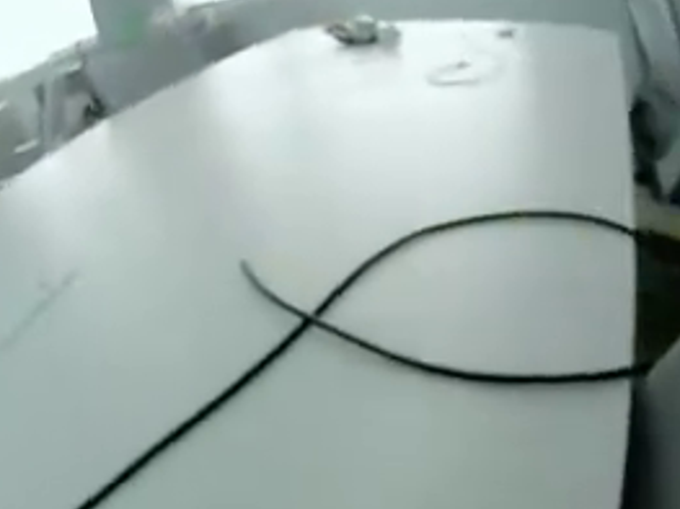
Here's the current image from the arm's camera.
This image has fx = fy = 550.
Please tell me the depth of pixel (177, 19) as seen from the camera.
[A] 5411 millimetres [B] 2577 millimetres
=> B
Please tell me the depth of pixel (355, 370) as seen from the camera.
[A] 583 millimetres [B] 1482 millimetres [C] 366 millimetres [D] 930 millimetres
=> C
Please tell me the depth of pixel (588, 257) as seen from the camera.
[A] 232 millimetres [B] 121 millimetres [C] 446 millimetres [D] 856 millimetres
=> C
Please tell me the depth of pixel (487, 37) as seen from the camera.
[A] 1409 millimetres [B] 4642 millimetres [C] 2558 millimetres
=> A
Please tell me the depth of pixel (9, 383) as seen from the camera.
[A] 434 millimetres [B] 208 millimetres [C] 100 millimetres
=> A
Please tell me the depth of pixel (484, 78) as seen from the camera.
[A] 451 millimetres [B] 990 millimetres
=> B
